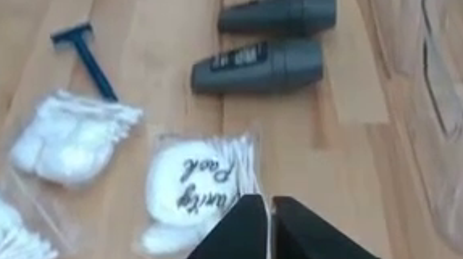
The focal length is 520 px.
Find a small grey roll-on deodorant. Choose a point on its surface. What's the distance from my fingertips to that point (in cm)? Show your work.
Where the fingertips would meet: pixel (277, 214), depth ≈ 10.9 cm
Small grey roll-on deodorant: pixel (271, 66), depth ≈ 42.0 cm
Forward = object depth - fingertip depth = 42.0 - 10.9 = 31.1 cm
Right of the fingertips ≈ 2.6 cm
Down from the fingertips ≈ -6.6 cm
Straight-line distance = sqrt(forward^2 + right^2 + down^2) = sqrt(31.1^2 + 2.6^2 + (-6.6)^2) = 31.9 cm
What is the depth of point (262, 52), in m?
0.424
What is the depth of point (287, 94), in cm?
44.6
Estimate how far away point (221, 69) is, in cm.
43.1
